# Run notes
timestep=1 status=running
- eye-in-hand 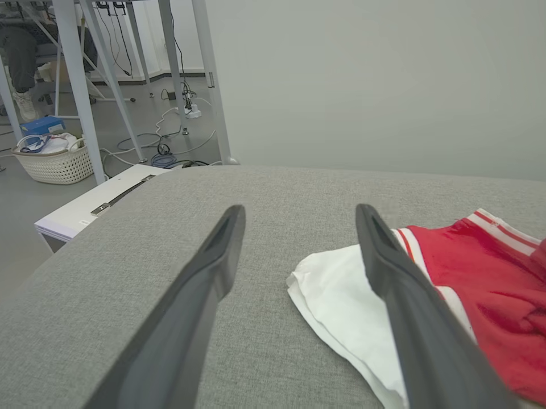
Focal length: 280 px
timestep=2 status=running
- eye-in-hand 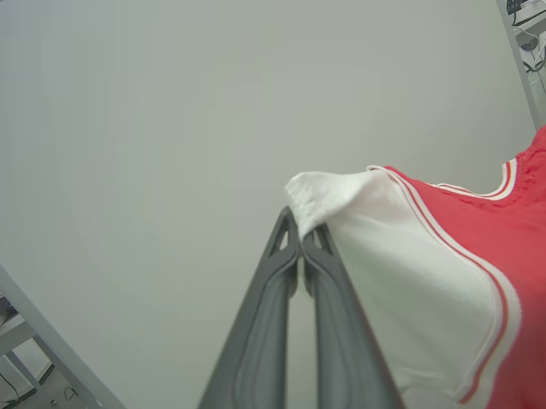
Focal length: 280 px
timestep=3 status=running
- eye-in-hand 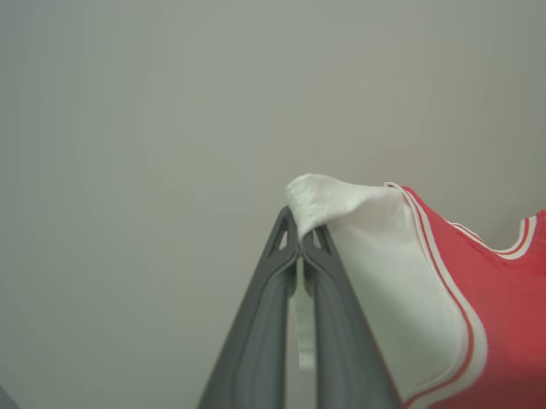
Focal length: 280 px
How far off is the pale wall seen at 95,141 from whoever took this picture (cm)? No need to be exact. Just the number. 34
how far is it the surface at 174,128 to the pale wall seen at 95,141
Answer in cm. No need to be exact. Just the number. 9
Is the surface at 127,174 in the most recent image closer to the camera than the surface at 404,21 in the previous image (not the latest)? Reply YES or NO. YES
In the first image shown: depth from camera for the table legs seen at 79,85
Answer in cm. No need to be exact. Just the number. 87
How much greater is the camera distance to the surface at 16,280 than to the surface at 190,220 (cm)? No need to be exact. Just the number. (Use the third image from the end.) 46
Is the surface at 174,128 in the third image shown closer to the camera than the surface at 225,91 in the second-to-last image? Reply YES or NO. YES
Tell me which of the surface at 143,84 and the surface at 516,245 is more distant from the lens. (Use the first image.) surface at 143,84
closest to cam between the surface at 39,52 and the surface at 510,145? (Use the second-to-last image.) surface at 39,52
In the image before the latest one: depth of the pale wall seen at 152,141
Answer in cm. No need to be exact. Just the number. 49
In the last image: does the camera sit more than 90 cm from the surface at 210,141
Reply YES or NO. NO
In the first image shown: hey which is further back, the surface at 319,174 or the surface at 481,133 surface at 481,133
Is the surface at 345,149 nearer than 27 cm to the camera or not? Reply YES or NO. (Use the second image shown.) NO
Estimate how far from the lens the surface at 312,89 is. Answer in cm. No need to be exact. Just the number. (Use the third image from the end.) 58
